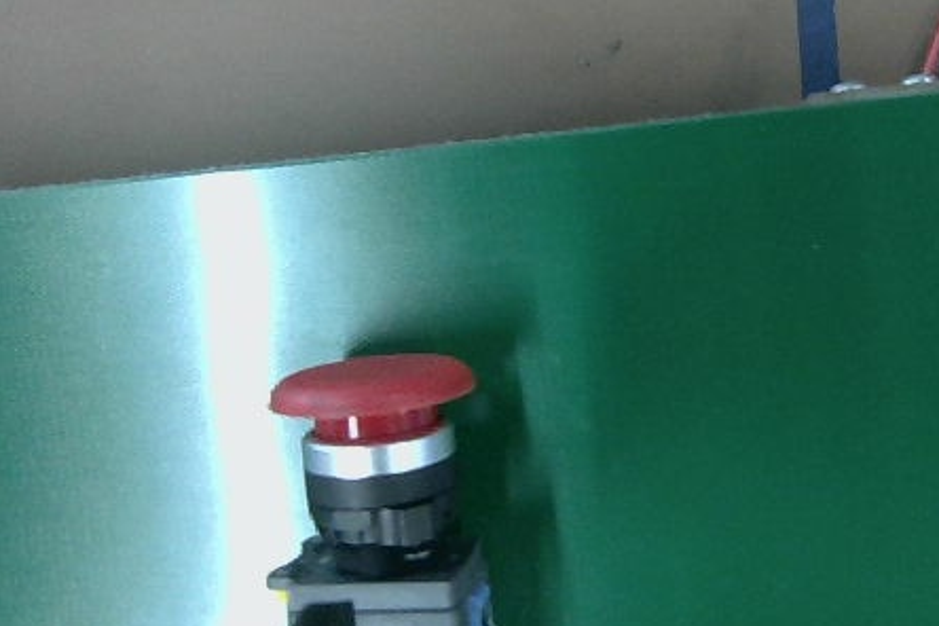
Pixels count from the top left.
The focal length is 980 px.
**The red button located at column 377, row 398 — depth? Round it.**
~19 centimeters

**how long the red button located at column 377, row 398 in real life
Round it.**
~4 centimeters

